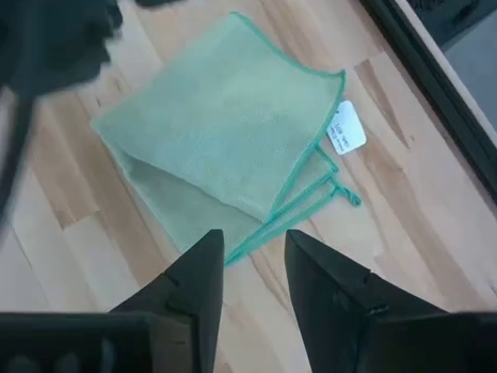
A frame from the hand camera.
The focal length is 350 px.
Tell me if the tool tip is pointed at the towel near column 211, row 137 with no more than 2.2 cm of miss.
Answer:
No
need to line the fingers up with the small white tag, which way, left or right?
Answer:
Right
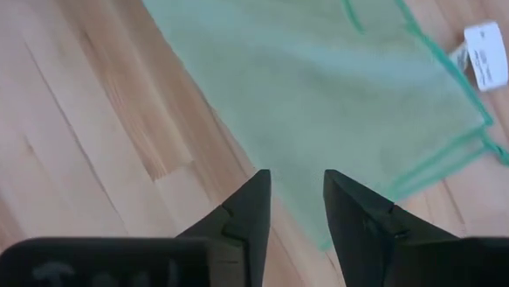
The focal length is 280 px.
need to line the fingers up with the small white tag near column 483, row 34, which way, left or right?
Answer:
Right
